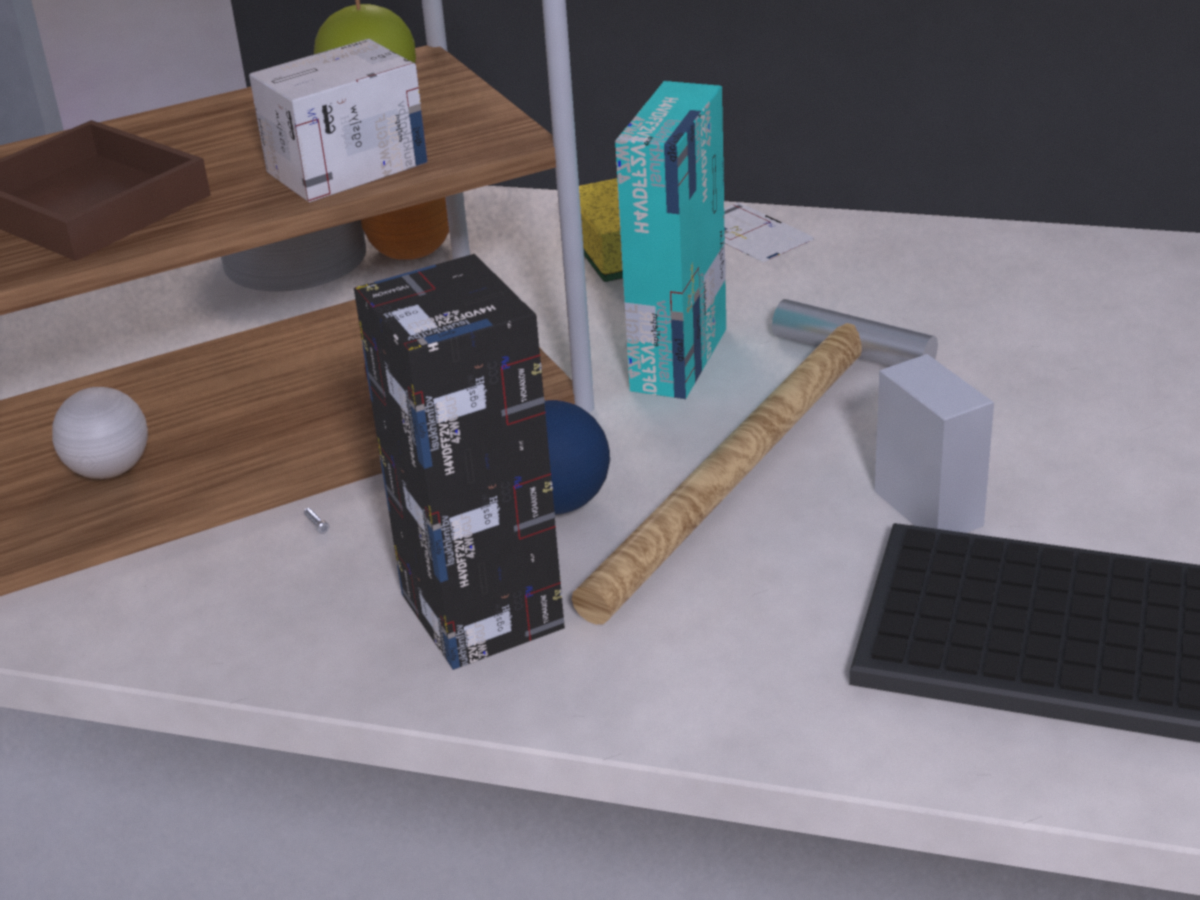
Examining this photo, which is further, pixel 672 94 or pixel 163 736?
pixel 163 736

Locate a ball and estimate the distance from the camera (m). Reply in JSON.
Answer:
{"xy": [99, 432], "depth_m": 1.039}

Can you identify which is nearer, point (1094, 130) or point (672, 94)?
point (672, 94)

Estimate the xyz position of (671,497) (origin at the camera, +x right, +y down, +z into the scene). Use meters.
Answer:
(0.042, 0.028, 1.004)

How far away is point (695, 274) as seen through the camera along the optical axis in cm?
111.2

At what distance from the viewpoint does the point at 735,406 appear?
3.691ft

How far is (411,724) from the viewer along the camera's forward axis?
35.17 inches

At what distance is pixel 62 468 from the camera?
1088mm

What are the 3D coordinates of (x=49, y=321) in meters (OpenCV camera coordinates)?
(-0.406, -0.095, 1.274)

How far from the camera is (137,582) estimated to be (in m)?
1.01

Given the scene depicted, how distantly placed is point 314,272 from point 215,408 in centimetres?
18.9

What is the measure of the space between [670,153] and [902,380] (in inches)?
7.82

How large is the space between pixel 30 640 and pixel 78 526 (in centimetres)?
9.0

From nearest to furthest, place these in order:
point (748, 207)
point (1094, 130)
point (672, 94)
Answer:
point (672, 94) < point (748, 207) < point (1094, 130)

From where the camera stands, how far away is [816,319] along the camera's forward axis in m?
1.16

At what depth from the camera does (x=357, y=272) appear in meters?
1.31

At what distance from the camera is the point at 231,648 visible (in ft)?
3.12

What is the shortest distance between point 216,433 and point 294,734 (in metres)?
0.27
